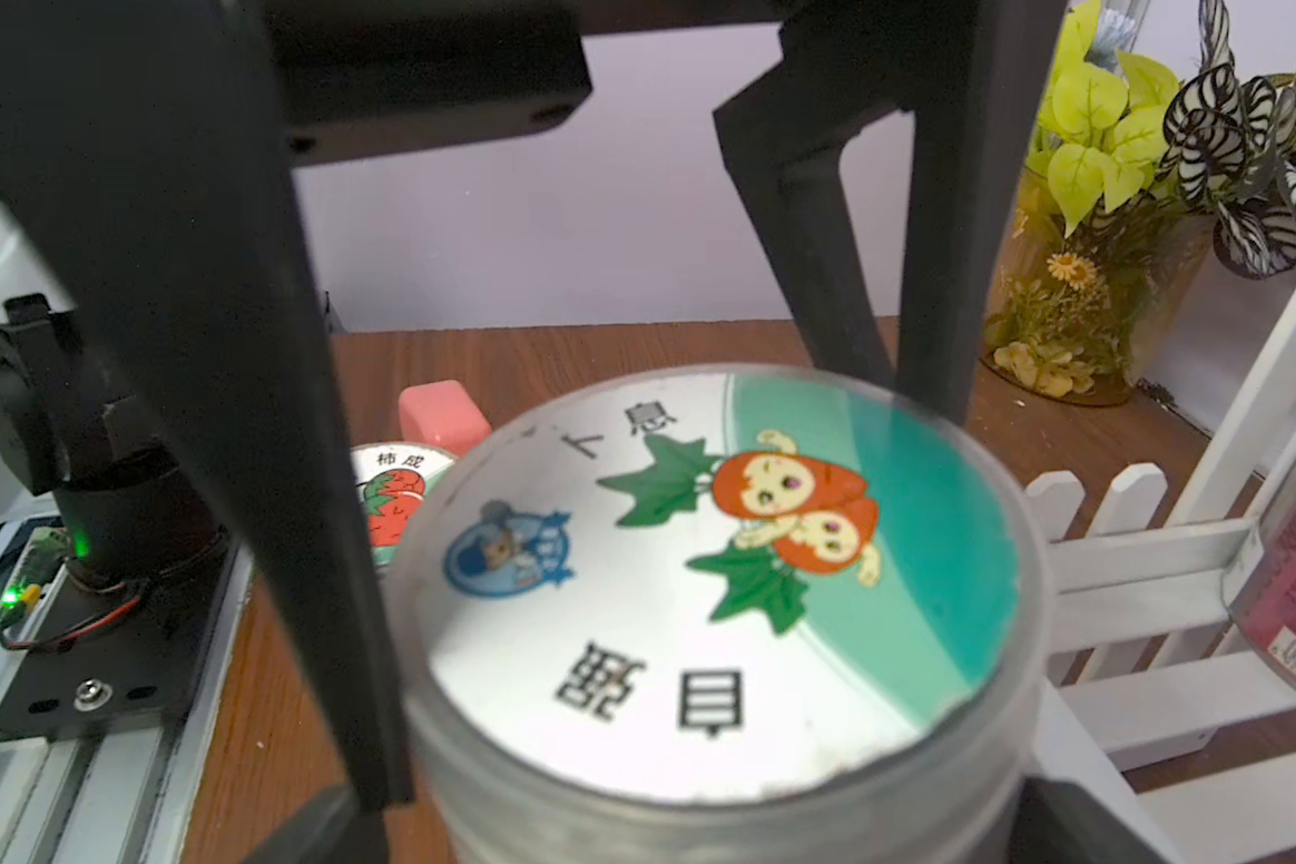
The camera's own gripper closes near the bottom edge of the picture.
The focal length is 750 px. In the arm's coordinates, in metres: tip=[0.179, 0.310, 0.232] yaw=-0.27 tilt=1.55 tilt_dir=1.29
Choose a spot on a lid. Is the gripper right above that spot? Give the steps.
Lid: at (713, 581)
Spot straight below the gripper: (712, 836)
Offset right in the picture ≈ -0.003 m
Offset up in the picture ≈ 0.014 m
Picture right, in the arm's axes = (cos(yaw), sin(yaw)) = (cos(-0.27), sin(-0.27)) = (0.964, -0.267)
Picture up, in the arm's axes = (-sin(yaw), cos(yaw)) = (0.267, 0.964)
Move = offset right × picture right + offset up × picture up = -0.003 × (0.964, -0.267) + 0.014 × (0.267, 0.964) = (0.001, 0.014) m
Target = tip + move = (0.179, 0.310) + (0.001, 0.014) = (0.180, 0.324) m
Distance to move = √(0.001² + 0.014²) = 0.014 m
Lined up (within 0.02 m)? 0.014 < 0.02, so yes
